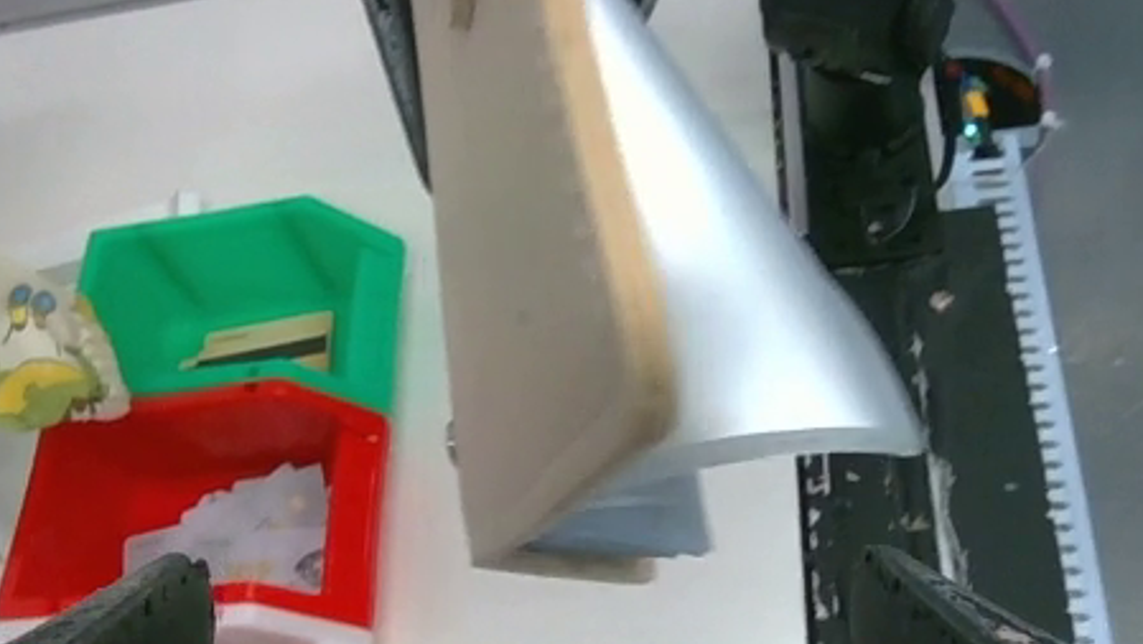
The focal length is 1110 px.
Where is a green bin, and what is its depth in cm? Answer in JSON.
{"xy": [212, 286], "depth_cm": 67.3}
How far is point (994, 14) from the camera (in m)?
0.665
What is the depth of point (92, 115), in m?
0.824
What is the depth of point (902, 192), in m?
0.604
